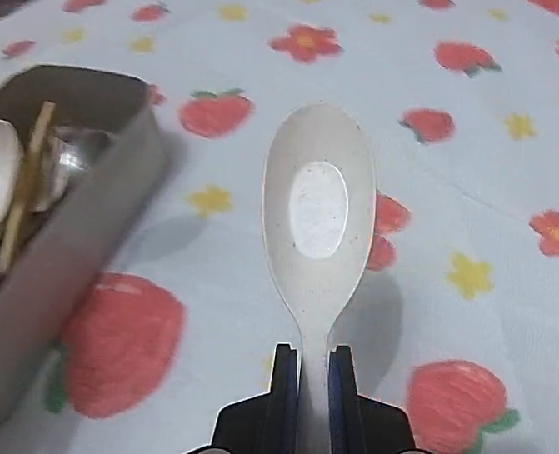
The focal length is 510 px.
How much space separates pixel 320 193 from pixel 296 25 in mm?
314

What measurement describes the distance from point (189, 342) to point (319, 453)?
5.55 inches

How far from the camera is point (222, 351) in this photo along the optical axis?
23.5 centimetres

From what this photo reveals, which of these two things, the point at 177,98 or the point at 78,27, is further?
the point at 78,27

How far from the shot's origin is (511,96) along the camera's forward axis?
34.3 cm

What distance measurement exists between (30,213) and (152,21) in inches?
9.57

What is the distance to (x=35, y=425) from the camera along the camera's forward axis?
21.3cm

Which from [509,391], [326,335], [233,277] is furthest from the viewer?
[233,277]

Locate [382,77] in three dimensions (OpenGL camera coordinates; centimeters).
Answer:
(7.5, 11.0, -36.0)

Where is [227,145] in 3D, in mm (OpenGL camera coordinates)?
(-33, 51, -321)

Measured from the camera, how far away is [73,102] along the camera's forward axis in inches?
12.45

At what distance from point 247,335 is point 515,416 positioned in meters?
0.131

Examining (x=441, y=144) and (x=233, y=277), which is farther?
(x=441, y=144)

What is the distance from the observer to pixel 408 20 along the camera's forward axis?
0.413 metres

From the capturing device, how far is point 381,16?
1.369 feet

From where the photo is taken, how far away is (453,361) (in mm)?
223

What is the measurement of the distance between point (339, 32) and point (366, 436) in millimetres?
373

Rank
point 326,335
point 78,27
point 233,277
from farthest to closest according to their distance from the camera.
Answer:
point 78,27 > point 233,277 > point 326,335

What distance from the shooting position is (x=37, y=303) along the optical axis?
8.67 inches

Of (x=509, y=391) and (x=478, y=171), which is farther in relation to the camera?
(x=478, y=171)

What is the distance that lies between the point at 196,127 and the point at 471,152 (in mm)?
180

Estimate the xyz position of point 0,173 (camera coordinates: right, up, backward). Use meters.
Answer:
(-0.167, 0.032, -0.274)

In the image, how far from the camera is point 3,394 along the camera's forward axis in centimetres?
20.7
